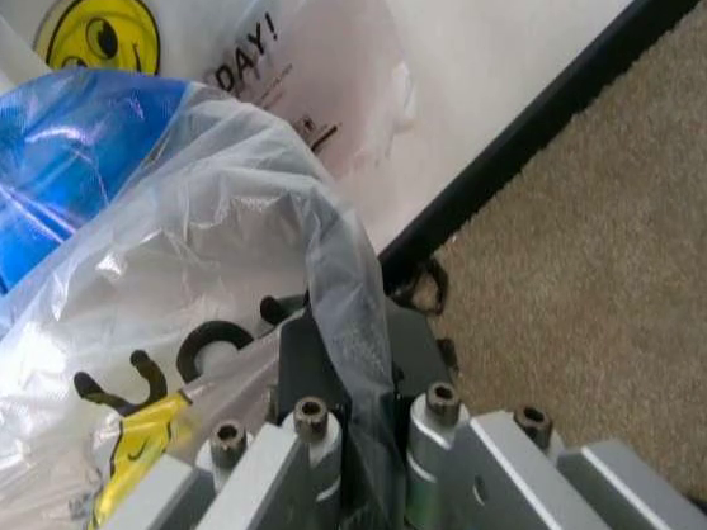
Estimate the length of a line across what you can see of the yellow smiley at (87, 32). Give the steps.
Actual size ≈ 7.5 cm
Opposite edges: (39, 30), (159, 36)
Size in the image = sqrt((159 - 39)^2 + (36 - 30)^2) = 120 px
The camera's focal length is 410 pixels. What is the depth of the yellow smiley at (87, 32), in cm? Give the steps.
Depth = focal length * actual size / size in the image = 410 * 7.5 / 120 = 25.6 cm
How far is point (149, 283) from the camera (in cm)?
13.0
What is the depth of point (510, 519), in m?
0.069
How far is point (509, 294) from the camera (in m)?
0.415
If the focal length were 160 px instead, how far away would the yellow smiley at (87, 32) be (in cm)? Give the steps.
Depth = focal length * actual size / size in the image = 160 * 7.5 / 120 = 10.0 cm
